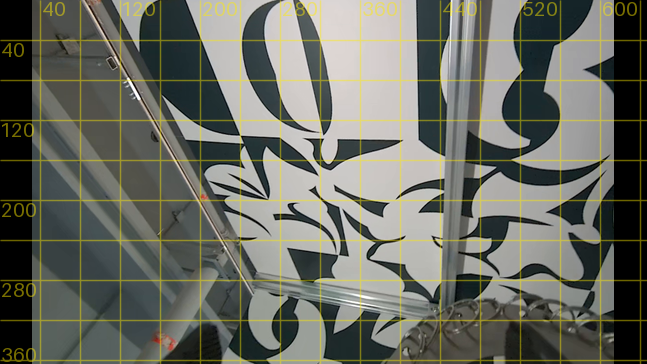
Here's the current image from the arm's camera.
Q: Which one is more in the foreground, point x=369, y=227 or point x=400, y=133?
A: point x=400, y=133
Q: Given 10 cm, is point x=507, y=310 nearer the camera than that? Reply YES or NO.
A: NO.
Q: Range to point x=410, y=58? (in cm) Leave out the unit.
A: 44.0
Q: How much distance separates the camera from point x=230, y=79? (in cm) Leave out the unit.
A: 56.6
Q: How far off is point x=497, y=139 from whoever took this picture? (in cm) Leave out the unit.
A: 47.8
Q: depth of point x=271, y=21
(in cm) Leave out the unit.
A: 47.1
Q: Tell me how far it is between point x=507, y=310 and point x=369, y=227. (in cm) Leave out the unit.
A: 54.6
